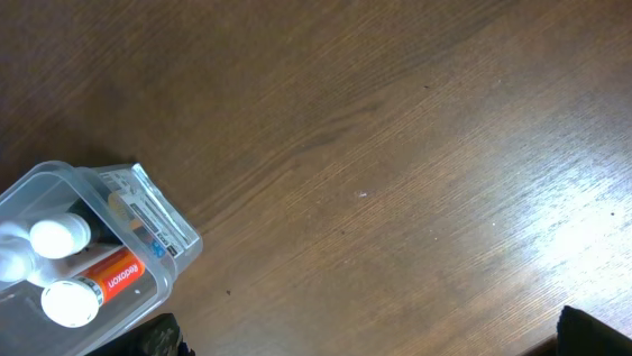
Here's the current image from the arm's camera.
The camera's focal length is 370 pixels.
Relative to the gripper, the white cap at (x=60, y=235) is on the left.
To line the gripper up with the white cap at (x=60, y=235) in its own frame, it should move 20.7 cm to the left and 5.6 cm down.
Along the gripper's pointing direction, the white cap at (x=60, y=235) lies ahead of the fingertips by 14.6 cm.
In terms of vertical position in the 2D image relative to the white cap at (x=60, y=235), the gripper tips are further down.
